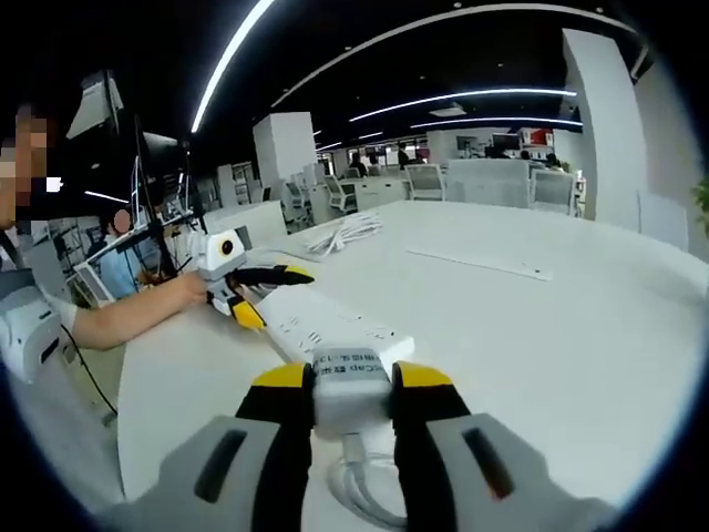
Q1. Is it the case that point column 431, row 191 lies farther from the camera than point column 507, row 292? Return a boolean.
A1. True

Q2. Can you tell how far point column 533, row 335 is from the camera? I need it in millimetres.
A2. 200 mm

Q3. Looking at this photo, what's the depth of point column 444, row 125? I need it in millimetres.
A3. 4411 mm

Q4. What depth does the camera see point column 487, row 296 at? I need it in millimetres.
A4. 288 mm

Q5. how about point column 227, row 88, is it farther than 2000 mm from the camera
Return a boolean.
A5. True

Q6. Estimate the distance from the camera to point column 430, row 438. I need it in millimetres.
A6. 53 mm

Q7. Estimate, in the real 3D scene, the distance from point column 227, row 88 to point column 431, row 191. I need it in millimetres.
A7. 3526 mm

